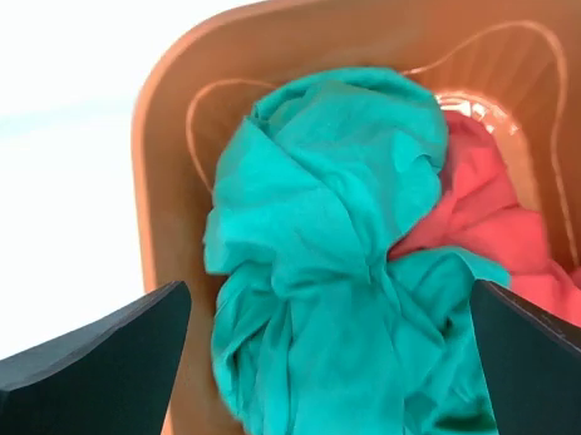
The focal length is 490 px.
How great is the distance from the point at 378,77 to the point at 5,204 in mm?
376

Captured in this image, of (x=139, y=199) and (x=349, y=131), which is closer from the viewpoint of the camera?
(x=139, y=199)

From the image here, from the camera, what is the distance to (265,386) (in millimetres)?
276

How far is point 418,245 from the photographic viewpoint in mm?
303

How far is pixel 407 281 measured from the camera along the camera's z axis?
0.293 meters

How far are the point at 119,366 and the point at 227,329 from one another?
20.3cm

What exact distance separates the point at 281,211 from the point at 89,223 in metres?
0.267

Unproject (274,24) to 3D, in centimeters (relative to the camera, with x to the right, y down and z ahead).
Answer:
(-0.9, -11.5, 29.7)

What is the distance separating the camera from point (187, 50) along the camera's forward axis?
293 mm

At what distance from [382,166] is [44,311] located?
35.1 cm

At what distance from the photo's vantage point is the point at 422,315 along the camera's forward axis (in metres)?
0.280

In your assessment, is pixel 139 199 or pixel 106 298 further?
pixel 106 298

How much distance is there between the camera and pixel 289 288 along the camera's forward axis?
280mm

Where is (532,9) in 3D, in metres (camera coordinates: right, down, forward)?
(0.145, -0.125, 0.285)

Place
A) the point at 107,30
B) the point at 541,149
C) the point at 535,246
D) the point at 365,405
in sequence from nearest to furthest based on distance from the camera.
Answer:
the point at 365,405 < the point at 535,246 < the point at 541,149 < the point at 107,30

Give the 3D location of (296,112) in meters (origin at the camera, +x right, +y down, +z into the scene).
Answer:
(0.005, -0.070, 0.331)

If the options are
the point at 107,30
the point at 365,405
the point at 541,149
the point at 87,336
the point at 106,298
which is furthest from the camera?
the point at 107,30

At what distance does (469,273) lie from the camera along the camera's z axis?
0.275 meters

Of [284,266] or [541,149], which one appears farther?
[541,149]

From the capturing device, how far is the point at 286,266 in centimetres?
27.7

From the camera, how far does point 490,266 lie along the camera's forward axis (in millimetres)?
273

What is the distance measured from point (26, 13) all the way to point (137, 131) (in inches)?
13.36

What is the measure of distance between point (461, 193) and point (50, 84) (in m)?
0.413
